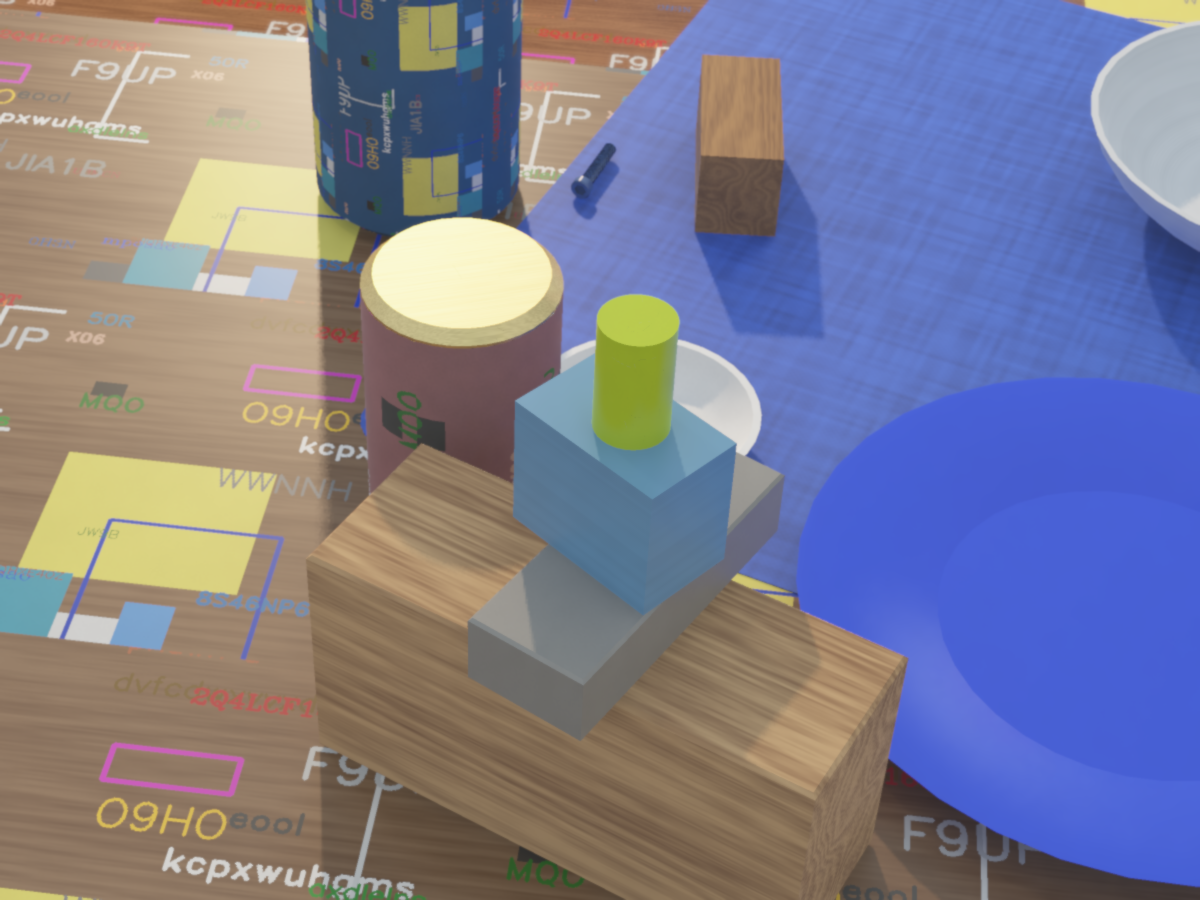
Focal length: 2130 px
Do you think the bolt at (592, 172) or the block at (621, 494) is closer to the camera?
the block

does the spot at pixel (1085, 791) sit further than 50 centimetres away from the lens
yes

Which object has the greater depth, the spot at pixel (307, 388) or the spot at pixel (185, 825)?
the spot at pixel (307, 388)

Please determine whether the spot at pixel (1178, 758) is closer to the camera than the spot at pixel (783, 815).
no

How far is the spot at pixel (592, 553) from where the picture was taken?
around 59.7 centimetres

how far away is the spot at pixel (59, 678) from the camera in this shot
around 71.7 centimetres

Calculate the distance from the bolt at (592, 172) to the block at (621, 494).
around 38.4 centimetres

